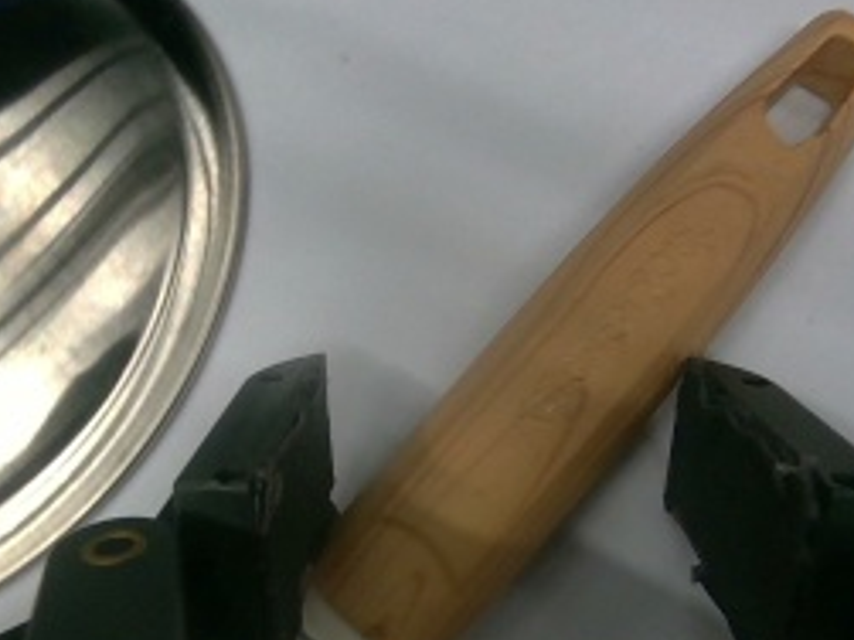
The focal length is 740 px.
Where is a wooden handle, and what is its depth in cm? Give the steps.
Location: (552, 403)
Edge pixels: (542, 288), (666, 395)
Apparent span = √((666 - 542)² + (395 - 288)²) = 164 px
Real span ≈ 2.2 cm
Depth = focal length · real span / apparent span = 740 · 2.2 / 164 = 9.9 cm
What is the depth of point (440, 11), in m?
0.137
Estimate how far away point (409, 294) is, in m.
0.122
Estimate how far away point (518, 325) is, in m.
0.104
